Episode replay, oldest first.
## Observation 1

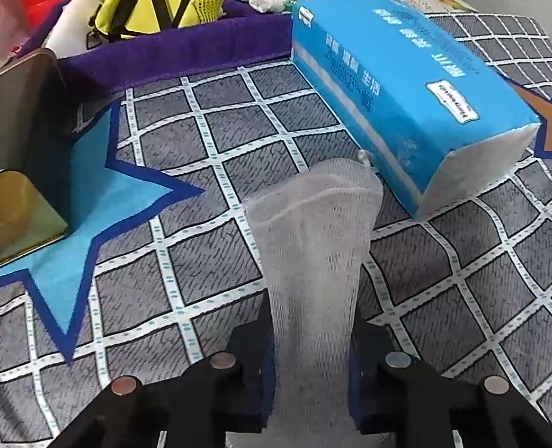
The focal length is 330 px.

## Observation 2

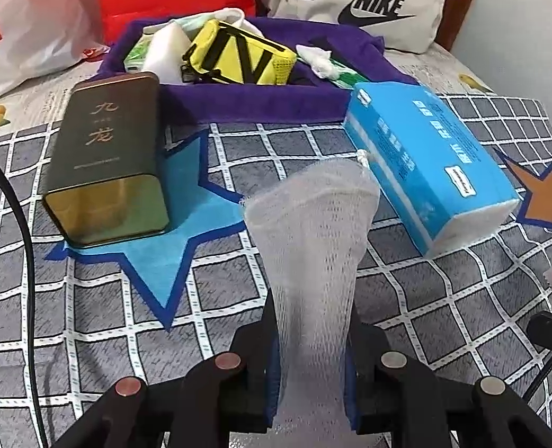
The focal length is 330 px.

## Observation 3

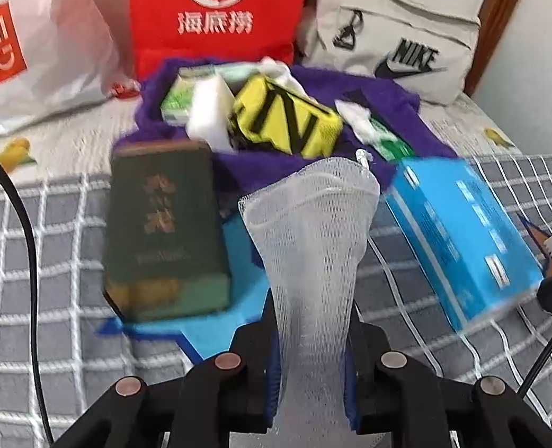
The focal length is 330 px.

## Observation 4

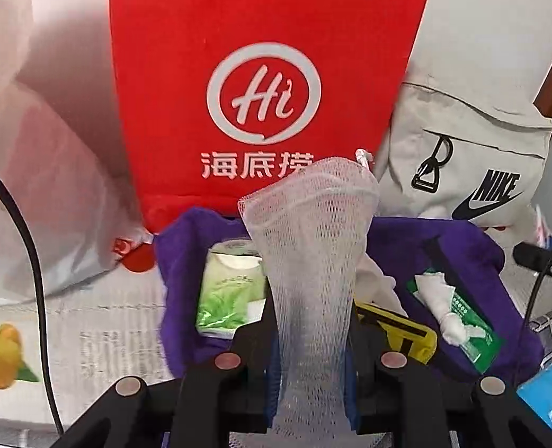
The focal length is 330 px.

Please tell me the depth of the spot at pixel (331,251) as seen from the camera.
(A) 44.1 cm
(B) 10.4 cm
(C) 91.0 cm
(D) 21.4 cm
(B) 10.4 cm
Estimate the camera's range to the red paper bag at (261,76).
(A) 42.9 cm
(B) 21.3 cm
(B) 21.3 cm
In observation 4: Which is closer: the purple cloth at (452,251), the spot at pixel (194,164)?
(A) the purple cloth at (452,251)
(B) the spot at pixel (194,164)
(B) the spot at pixel (194,164)
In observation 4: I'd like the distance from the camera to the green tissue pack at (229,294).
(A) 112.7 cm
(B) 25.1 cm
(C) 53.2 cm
(B) 25.1 cm
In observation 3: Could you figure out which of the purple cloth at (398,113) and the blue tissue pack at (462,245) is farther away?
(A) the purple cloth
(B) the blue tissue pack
(A) the purple cloth
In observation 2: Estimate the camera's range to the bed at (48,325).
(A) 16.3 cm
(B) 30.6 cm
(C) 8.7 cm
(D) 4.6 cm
(A) 16.3 cm
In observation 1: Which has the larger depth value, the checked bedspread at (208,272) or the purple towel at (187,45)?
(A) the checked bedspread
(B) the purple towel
(B) the purple towel
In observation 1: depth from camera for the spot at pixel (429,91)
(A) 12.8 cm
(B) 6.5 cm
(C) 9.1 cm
(A) 12.8 cm
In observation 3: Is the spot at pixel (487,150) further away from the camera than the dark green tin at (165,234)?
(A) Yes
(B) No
(A) Yes
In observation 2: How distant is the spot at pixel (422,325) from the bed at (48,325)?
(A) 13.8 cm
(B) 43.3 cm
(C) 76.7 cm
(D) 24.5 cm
(D) 24.5 cm
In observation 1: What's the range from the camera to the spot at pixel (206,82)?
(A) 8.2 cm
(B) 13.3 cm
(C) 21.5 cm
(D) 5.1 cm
(C) 21.5 cm
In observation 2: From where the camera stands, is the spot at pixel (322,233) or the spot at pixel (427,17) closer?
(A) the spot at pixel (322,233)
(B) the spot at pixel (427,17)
(A) the spot at pixel (322,233)
